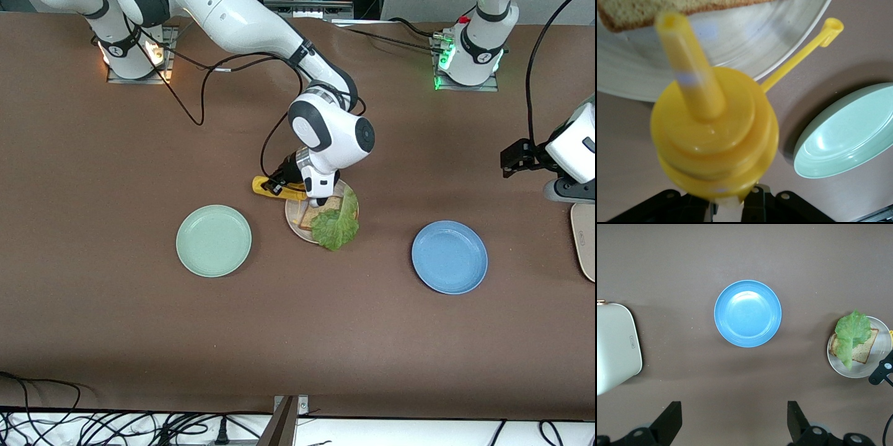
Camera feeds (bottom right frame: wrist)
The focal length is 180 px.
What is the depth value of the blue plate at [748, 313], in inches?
~21.4 in.
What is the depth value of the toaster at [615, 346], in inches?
~18.2 in.
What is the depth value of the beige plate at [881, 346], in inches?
~21.6 in.
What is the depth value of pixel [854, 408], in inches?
~24.0 in.
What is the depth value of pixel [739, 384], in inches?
~23.5 in.
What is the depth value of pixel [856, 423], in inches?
~24.5 in.
